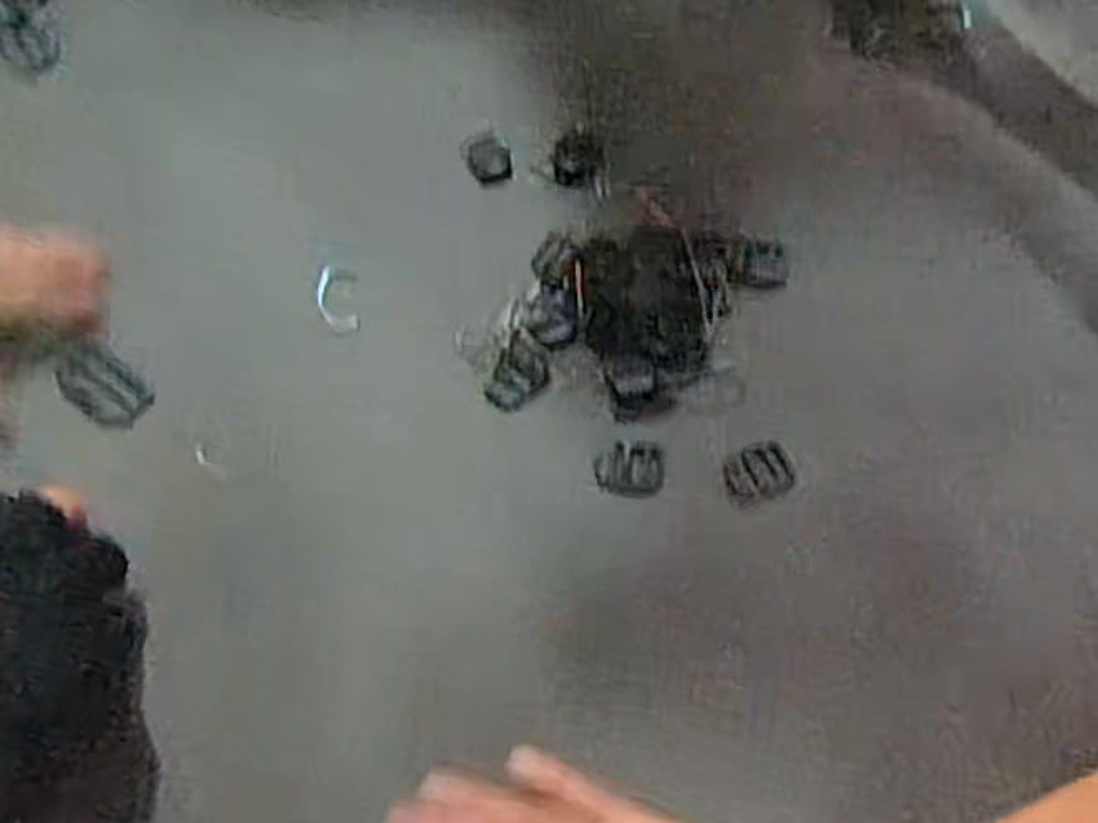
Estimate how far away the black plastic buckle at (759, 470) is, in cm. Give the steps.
Endpoints: (724, 486), (792, 463)
Actual size ≈ 3.1 cm
Size in the image = √((792 - 724)² + (486 - 463)²) = 72 px
Focal length ≈ 1110 px
Distance from the camera = focal length × actual size / size in the image = 1110 × 3.1 / 72 = 47.8 cm
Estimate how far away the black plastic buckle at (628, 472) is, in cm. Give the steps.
Endpoints: (592, 468), (665, 468)
Actual size ≈ 3.1 cm
Size in the image = 665 - 592 = 73 px
Distance from the camera = focal length × actual size / size in the image = 1110 × 3.1 / 73 = 47.1 cm
